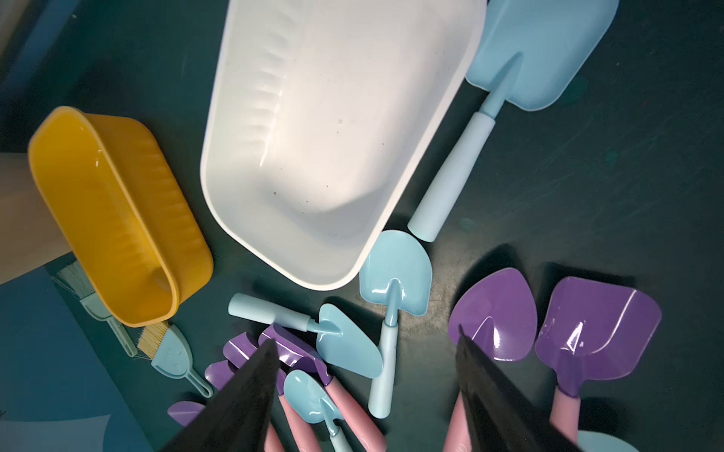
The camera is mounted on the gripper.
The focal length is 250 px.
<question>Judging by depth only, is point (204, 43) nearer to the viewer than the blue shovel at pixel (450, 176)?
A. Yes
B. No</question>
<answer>B. No</answer>
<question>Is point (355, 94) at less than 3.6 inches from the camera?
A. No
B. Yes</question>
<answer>A. No</answer>
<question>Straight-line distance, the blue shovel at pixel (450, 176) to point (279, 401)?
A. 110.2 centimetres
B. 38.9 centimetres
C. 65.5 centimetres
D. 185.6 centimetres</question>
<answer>B. 38.9 centimetres</answer>
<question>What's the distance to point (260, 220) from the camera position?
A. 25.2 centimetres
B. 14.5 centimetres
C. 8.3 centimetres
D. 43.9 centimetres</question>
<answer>A. 25.2 centimetres</answer>
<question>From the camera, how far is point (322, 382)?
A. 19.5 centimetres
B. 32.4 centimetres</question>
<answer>B. 32.4 centimetres</answer>
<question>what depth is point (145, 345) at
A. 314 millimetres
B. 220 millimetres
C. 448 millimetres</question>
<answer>C. 448 millimetres</answer>
